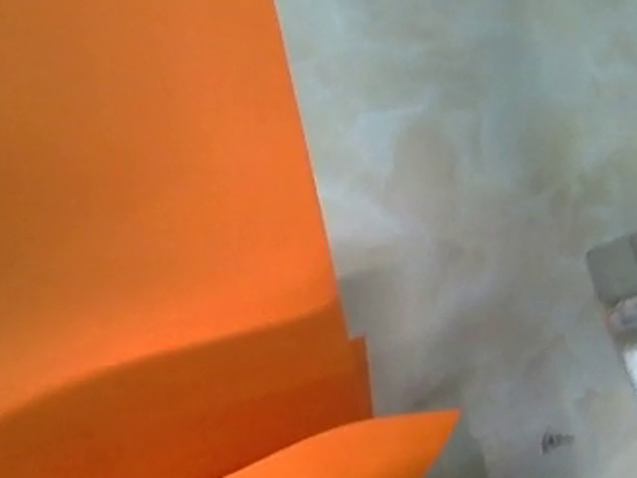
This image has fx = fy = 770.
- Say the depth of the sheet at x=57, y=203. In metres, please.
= 0.13
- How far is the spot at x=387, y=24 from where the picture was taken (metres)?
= 0.17
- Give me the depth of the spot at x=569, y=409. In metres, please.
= 0.21
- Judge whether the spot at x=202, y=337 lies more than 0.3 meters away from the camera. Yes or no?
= No
